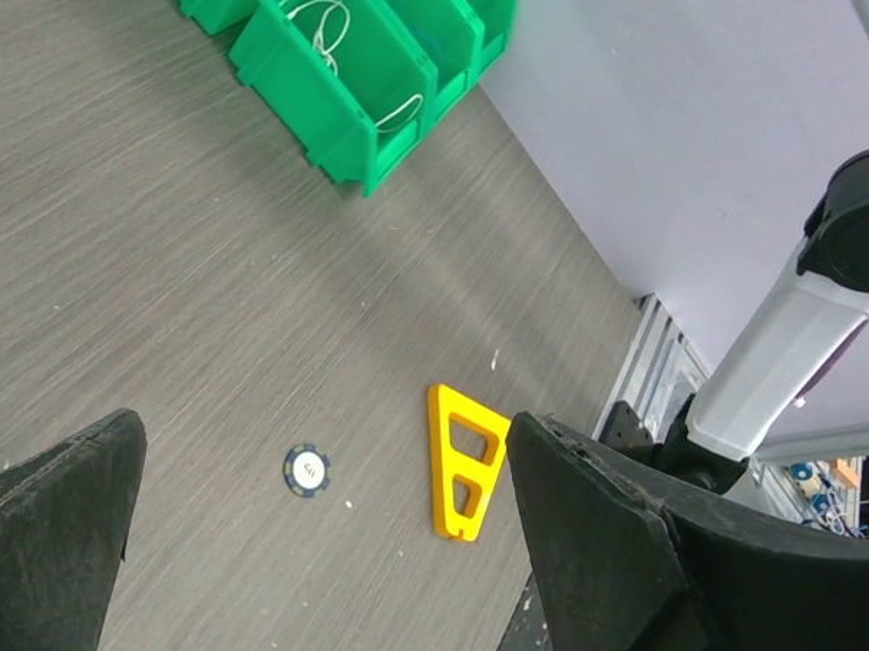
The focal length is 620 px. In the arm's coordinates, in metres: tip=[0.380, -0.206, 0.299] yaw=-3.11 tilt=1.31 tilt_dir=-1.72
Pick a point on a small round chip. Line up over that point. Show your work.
Small round chip: at (307, 465)
Spot straight below the gripper: (83, 525)
Error right in the picture ≈ 0.155 m
Error up in the picture ≈ 0.052 m
Picture right, in the arm's axes = (cos(yaw), sin(yaw)) = (cos(-3.11), sin(-3.11)) = (-1.000, -0.032)
Picture up, in the arm's axes = (-sin(yaw), cos(yaw)) = (0.032, -1.000)
Move = error right * picture right + error up * picture up = 0.155 * (-1.000, -0.032) + 0.052 * (0.032, -1.000) = (-0.153, -0.057) m
New position = tip + move = (0.380, -0.206) + (-0.153, -0.057) = (0.227, -0.263) m
Length of the move = sqrt((-0.153)^2 + (-0.057)^2) = 0.163 m
Lined up to begin with (within 0.02 m)? 0.163 >= 0.02, so no
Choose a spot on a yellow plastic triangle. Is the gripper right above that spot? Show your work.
Yellow plastic triangle: at (450, 407)
Spot straight below the gripper: (83, 525)
Error right in the picture ≈ 0.294 m
Error up in the picture ≈ 0.116 m
Picture right, in the arm's axes = (cos(yaw), sin(yaw)) = (cos(-3.11), sin(-3.11)) = (-1.000, -0.032)
Picture up, in the arm's axes = (-sin(yaw), cos(yaw)) = (0.032, -1.000)
Move = error right * picture right + error up * picture up = 0.294 * (-1.000, -0.032) + 0.116 * (0.032, -1.000) = (-0.290, -0.125) m
New position = tip + move = (0.380, -0.206) + (-0.290, -0.125) = (0.090, -0.331) m
Length of the move = sqrt((-0.290)^2 + (-0.125)^2) = 0.316 m
Lined up (within 0.02 m)? 0.316 >= 0.02, so no
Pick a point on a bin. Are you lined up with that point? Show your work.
Bin: at (331, 106)
Spot straight below the gripper: (83, 525)
Error right in the picture ≈ 0.132 m
Error up in the picture ≈ 0.333 m
Picture right, in the arm's axes = (cos(yaw), sin(yaw)) = (cos(-3.11), sin(-3.11)) = (-1.000, -0.032)
Picture up, in the arm's axes = (-sin(yaw), cos(yaw)) = (0.032, -1.000)
Move = error right * picture right + error up * picture up = 0.132 * (-1.000, -0.032) + 0.333 * (0.032, -1.000) = (-0.121, -0.337) m
New position = tip + move = (0.380, -0.206) + (-0.121, -0.337) = (0.259, -0.543) m
Length of the move = sqrt((-0.121)^2 + (-0.337)^2) = 0.358 m
Lined up (within 0.02 m)? 0.358 >= 0.02, so no
